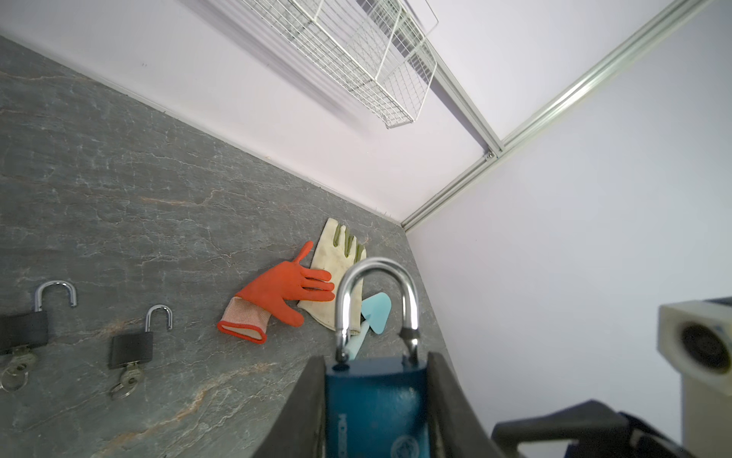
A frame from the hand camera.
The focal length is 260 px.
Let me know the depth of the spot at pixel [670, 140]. about 55.5 cm
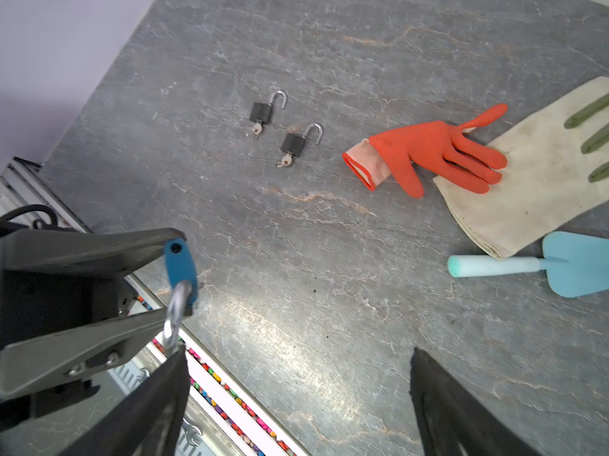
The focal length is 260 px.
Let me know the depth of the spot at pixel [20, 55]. about 42.3 cm
